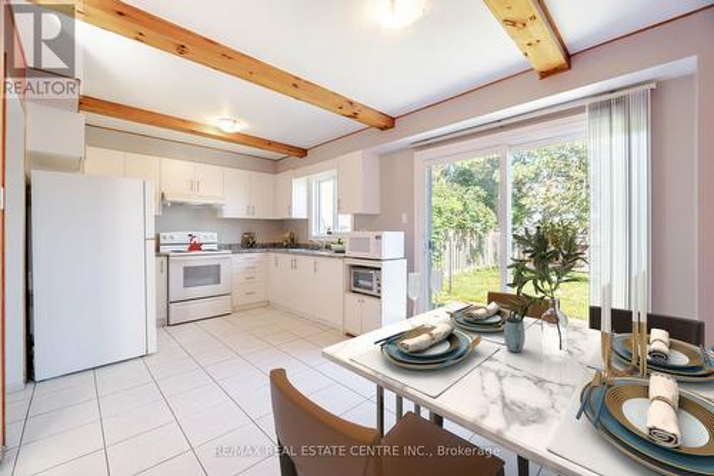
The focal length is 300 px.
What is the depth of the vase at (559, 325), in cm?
113.7
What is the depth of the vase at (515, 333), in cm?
108.6
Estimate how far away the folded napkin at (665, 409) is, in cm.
62.0
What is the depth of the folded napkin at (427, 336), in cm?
104.0
